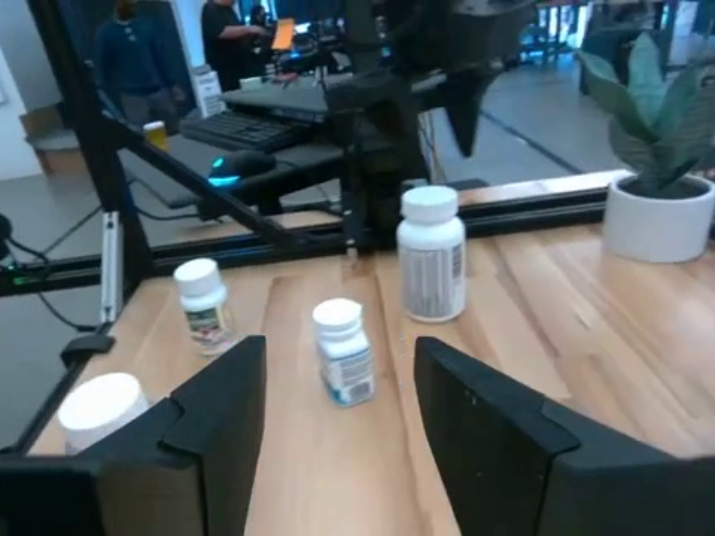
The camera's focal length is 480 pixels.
(1) From the wrist camera view, is the white cap @ x=431, y=201 on the gripper's left side?
Solution: no
(2) From the wrist camera view, is the white bottle @ x=431, y=231 on the gripper's left side?
Solution: no
(3) Estimate how much forward motion is left before the fingertips come level with the white cap @ x=431, y=201. Round it. Answer in a sentence.
Solution: Measured along the approach axis, the fingertips are short of the white cap @ x=431, y=201 by 35 centimetres.
(4) How far does the hand need to go straight ahead to be even with the white bottle @ x=431, y=231? Round it. Answer in a sentence.
Solution: Only counting the approach direction, the white bottle @ x=431, y=231 is forward of the fingertip plane by 34 centimetres.
